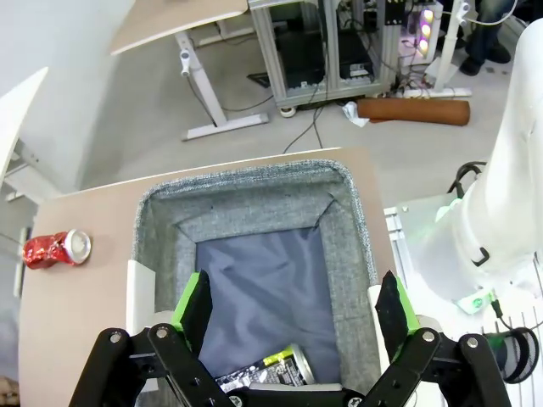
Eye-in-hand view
What is the distance between the camera and the table at (81,315)? No need to be exact. 15 in
Next, the distance between the basket at (254,180) and the point at (141,300). No need to be exact. 7 in
Need depth of the basket at (254,180) from the camera. No need to be exact. 12 in
Who's closer to the camera, the red can at (57,249) or the point at (91,130)? the red can at (57,249)
